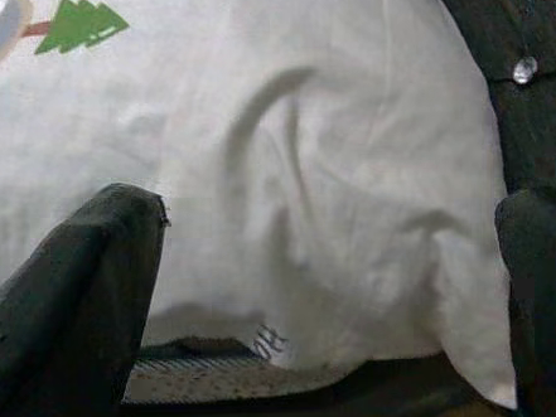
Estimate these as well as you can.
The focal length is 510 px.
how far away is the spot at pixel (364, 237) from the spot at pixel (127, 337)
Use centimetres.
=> 19.4 cm
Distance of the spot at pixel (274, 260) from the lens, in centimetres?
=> 26.1 cm
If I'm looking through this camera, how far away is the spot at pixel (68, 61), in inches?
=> 10.1 in
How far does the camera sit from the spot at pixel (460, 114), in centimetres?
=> 28.9 cm
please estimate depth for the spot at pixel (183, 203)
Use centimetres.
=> 25.0 cm
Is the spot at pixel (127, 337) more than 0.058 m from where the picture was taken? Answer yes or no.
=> Yes
